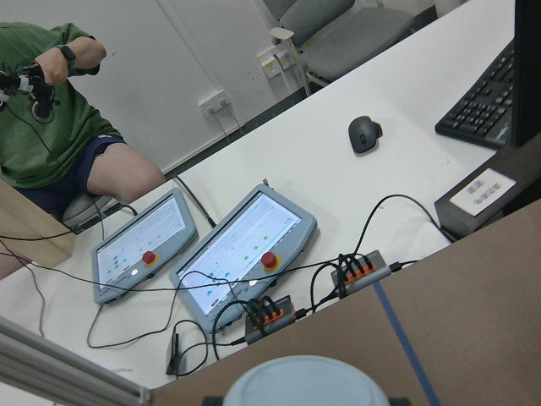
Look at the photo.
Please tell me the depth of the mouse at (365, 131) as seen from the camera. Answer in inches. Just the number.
33.9
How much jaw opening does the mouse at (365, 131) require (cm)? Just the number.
7.3
